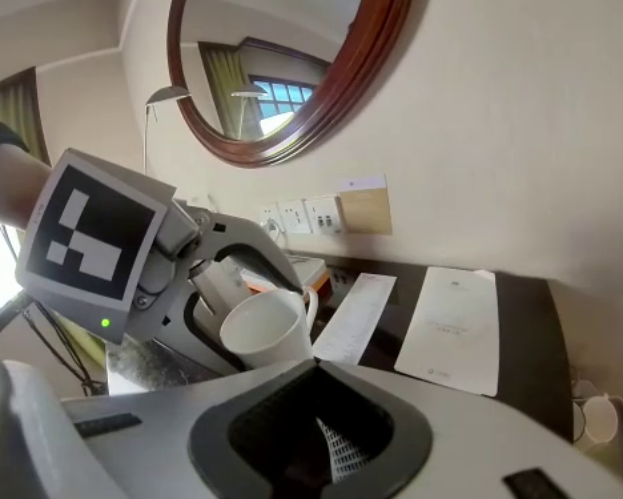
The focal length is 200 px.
pixel (385, 320) z distance from camera: 27cm
pixel (459, 229) camera range: 29cm
camera-to-pixel (254, 123) distance: 43cm
farther from lens, pixel (409, 95) or pixel (132, 216): pixel (409, 95)
estimated depth of pixel (229, 220): 16cm
pixel (312, 218) z-depth: 48cm
pixel (409, 95) distance from pixel (254, 123): 34cm
